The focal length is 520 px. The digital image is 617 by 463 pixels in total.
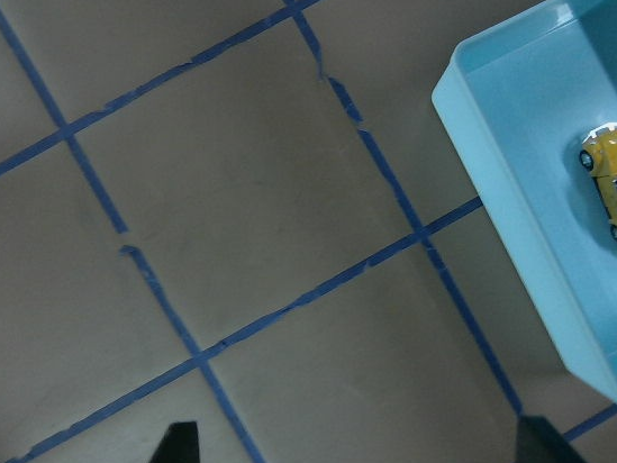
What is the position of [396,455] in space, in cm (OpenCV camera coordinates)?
(8.3, 21.2, 48.6)

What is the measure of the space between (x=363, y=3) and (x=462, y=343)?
32.9 cm

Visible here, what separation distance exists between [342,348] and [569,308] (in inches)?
7.77

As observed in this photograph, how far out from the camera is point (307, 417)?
1.584ft

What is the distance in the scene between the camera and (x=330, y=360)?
48.3 centimetres

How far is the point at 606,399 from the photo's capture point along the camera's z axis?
0.49m

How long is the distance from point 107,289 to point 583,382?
458mm

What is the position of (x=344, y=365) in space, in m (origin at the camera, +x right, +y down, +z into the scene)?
(0.034, 0.126, 0.483)

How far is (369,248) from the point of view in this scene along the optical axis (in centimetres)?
48.3

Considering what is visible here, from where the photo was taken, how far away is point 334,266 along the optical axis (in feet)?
1.58

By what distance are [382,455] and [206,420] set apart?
6.64 inches

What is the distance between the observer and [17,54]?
1.545ft

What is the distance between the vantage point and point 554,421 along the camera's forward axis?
0.49 m

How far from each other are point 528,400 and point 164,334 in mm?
349

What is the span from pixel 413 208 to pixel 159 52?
0.27m

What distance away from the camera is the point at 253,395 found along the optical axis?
18.93 inches

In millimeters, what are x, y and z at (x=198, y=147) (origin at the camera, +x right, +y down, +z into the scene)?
(-100, -76, 476)

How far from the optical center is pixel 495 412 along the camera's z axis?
48.9 cm
